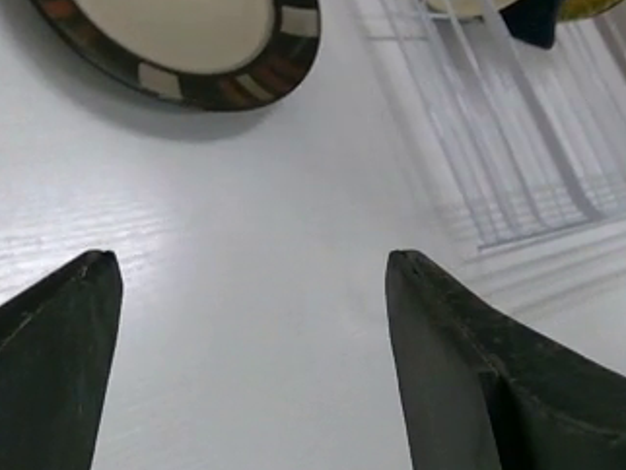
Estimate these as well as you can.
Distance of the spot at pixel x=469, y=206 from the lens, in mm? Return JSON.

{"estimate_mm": 584}

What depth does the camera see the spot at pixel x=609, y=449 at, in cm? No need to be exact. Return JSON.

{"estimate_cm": 5}

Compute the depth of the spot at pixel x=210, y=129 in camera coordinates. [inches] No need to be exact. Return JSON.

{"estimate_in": 18}

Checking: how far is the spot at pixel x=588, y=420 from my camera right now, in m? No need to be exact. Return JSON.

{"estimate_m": 0.07}

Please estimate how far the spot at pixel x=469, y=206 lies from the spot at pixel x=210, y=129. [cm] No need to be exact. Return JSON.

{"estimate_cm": 22}

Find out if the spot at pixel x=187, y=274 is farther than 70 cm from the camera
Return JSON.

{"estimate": false}

